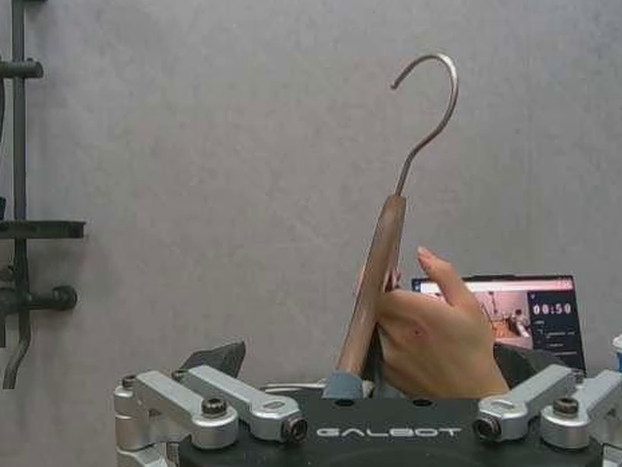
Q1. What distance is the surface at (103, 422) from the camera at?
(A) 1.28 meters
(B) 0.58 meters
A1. A

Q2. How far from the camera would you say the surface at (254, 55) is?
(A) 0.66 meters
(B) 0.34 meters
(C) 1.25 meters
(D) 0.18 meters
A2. C

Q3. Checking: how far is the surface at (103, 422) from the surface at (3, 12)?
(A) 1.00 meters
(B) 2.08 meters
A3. A

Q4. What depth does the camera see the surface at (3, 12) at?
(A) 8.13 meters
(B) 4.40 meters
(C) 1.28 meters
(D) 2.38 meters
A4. C

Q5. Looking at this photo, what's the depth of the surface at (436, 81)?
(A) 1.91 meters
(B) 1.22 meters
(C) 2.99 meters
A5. B

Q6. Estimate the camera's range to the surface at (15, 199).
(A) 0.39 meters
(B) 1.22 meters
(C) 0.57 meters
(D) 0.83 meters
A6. B

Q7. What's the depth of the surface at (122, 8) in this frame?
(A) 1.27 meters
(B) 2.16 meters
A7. A

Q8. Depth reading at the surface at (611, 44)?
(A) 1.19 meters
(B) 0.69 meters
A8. A

